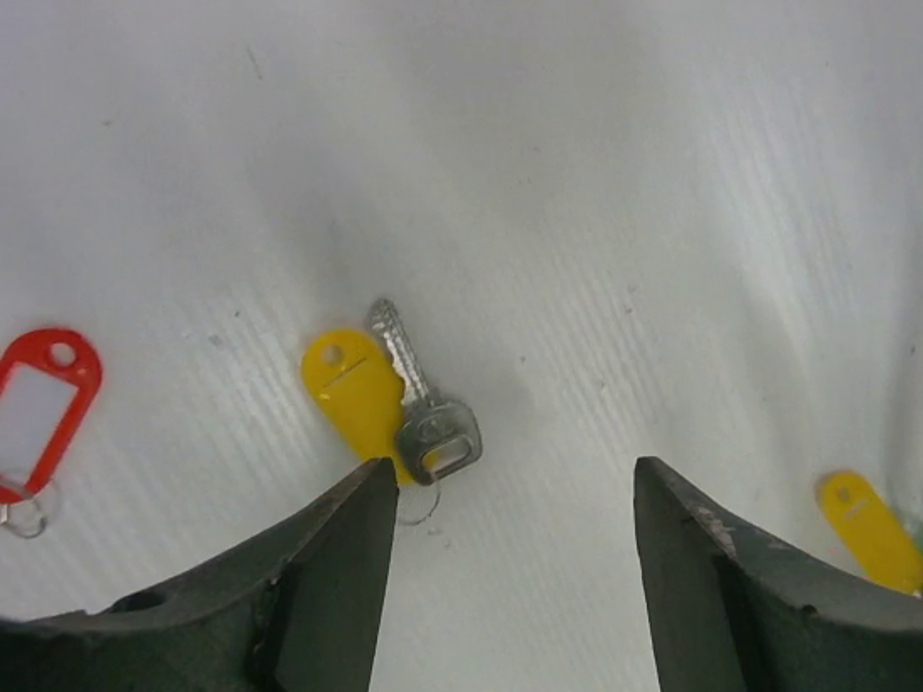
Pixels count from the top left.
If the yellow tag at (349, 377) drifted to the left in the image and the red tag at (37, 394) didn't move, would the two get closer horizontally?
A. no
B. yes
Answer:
B
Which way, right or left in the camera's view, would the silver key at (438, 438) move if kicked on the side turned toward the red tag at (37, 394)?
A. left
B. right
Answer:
B
